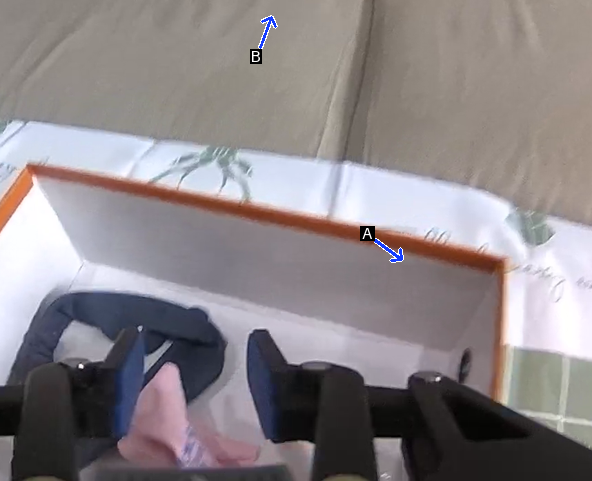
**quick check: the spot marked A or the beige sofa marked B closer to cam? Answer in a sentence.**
Out of the spot marked A and the beige sofa marked B, closest to the camera is the spot marked A.

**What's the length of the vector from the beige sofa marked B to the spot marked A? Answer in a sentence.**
The vector from the beige sofa marked B to the spot marked A has a length of 0.416 m.

